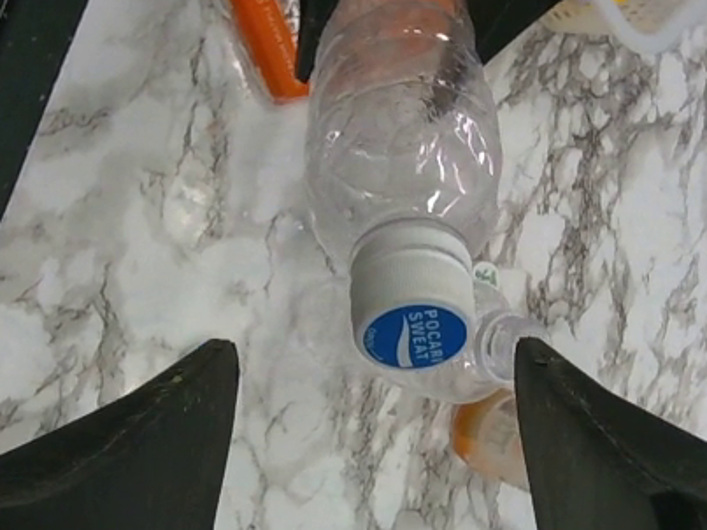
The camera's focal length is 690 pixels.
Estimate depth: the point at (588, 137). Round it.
I'd estimate 56 cm.
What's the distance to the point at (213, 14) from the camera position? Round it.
It's 44 cm away.
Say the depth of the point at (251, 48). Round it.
Its depth is about 44 cm.
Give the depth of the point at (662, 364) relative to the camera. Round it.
60 cm, roughly.
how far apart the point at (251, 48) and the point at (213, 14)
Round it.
3 cm or so.
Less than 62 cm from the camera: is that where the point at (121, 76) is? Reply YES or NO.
YES
